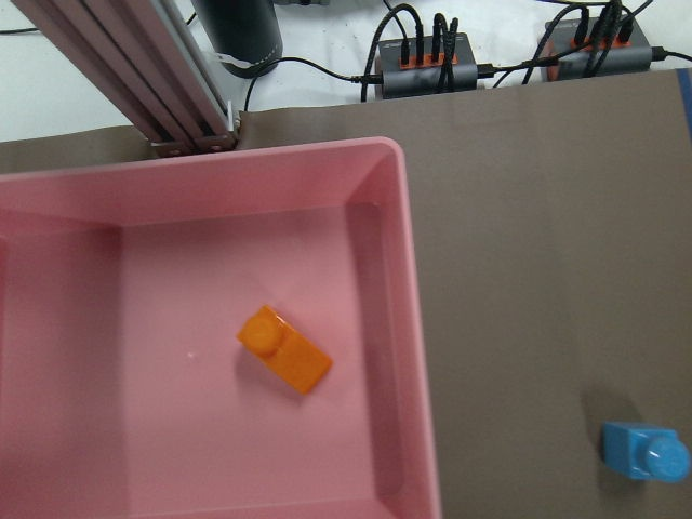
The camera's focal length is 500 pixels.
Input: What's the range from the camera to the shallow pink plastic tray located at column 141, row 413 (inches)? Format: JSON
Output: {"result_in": 14.8}
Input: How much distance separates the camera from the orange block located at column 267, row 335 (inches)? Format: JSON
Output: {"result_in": 12.9}
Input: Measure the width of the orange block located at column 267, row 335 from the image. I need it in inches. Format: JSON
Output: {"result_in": 1.2}
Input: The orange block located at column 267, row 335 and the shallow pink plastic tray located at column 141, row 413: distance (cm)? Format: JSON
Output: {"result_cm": 13.1}
